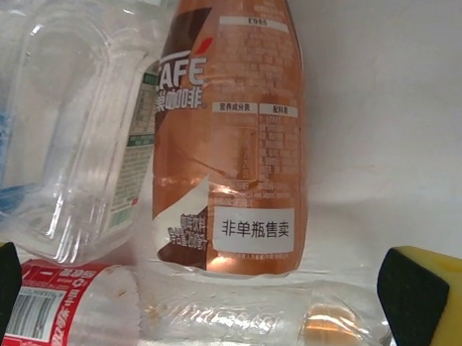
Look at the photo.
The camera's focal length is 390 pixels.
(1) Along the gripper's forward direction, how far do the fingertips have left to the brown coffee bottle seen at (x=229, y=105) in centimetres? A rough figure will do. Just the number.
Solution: 5
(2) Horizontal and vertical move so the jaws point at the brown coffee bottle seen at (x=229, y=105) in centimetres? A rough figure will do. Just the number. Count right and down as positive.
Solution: (+1, -2)
